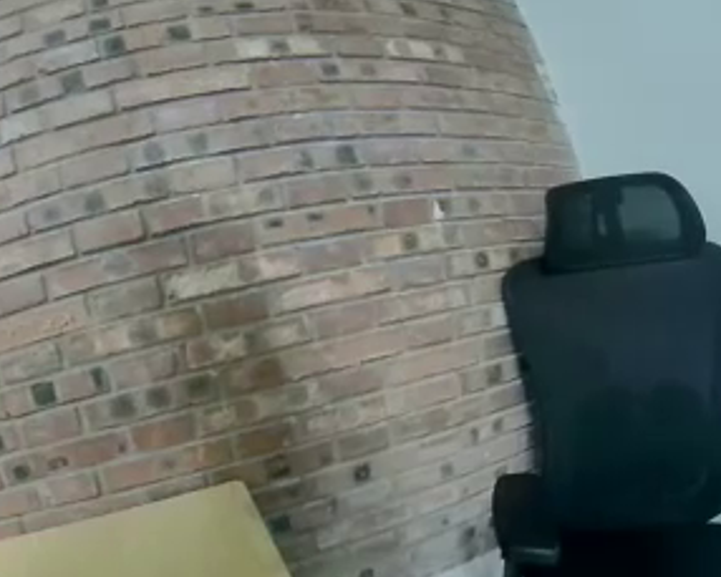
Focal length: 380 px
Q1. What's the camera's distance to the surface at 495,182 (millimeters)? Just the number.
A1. 932

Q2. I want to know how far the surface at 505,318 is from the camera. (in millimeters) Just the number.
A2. 899

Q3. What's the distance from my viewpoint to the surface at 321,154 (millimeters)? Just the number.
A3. 738

